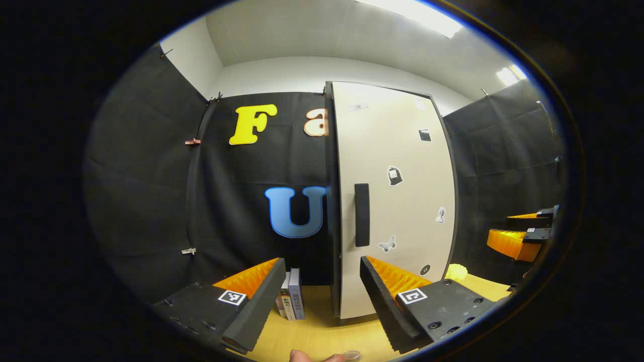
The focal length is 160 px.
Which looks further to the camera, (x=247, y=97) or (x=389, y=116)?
(x=247, y=97)

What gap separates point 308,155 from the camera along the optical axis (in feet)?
2.897

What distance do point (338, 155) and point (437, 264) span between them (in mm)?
479

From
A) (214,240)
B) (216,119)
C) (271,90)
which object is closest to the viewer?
(214,240)

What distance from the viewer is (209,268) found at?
2.180 ft

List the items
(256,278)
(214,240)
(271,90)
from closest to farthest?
(256,278) < (214,240) < (271,90)

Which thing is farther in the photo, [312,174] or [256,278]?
[312,174]

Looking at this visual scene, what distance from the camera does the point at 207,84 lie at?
88.9cm

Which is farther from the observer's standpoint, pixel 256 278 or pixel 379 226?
pixel 379 226

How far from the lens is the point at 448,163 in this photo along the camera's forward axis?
0.367 m

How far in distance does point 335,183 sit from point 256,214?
58.8 cm

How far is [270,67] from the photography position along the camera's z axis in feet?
3.257

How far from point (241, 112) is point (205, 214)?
2.500ft

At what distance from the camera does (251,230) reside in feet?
2.527

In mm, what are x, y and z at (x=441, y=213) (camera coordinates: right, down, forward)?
(337, 97, 351)

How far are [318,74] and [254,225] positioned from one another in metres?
1.332

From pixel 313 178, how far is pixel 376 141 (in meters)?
0.506

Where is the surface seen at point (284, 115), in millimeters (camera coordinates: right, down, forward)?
(-238, -491, 927)

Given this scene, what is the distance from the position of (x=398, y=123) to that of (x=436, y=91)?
1569 millimetres

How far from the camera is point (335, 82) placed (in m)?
0.417

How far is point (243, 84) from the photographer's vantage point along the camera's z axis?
0.943 metres

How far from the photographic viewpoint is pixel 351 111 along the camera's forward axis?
0.400 m

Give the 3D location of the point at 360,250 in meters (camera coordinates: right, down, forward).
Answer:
(0.094, 0.180, 0.341)
